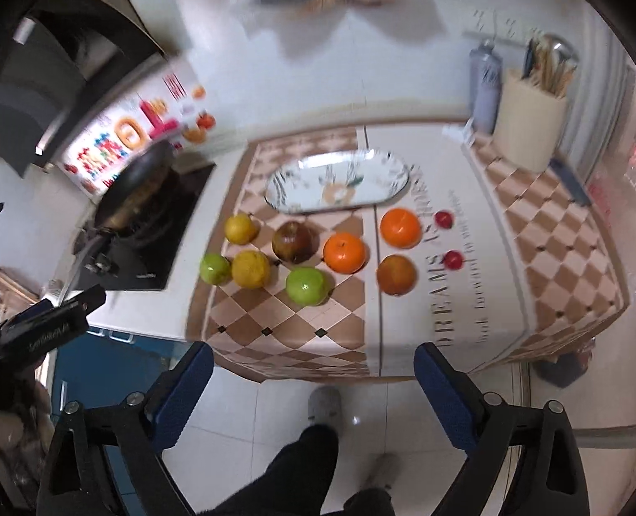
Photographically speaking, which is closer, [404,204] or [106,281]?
[404,204]

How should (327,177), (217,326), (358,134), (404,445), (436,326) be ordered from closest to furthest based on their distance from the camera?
(436,326) < (217,326) < (327,177) < (358,134) < (404,445)

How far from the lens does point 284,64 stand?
492 mm

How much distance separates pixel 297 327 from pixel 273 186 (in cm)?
30.0

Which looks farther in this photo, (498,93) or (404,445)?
(404,445)

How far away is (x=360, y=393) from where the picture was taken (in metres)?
0.965

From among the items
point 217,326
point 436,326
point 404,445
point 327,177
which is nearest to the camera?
point 436,326

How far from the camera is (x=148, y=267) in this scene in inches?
20.38

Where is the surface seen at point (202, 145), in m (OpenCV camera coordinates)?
(-0.359, -0.360, 0.697)

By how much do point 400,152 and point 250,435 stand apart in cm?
124.3

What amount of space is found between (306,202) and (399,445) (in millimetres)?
993

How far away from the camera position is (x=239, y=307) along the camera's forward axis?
40.6cm

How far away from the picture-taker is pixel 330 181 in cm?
50.3

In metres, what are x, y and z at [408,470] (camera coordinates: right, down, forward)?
(0.380, 0.859, 0.734)

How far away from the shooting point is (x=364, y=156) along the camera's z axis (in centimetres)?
50.6

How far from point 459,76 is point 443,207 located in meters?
0.402

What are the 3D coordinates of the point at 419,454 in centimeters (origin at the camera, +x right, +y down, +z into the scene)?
(42.3, 79.3, 76.1)

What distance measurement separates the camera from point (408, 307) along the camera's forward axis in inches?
13.48

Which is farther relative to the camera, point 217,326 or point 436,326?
point 217,326

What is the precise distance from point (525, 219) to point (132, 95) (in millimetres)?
1028

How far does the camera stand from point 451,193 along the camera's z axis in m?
0.431

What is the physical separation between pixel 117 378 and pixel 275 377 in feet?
2.952

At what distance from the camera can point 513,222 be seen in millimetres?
367
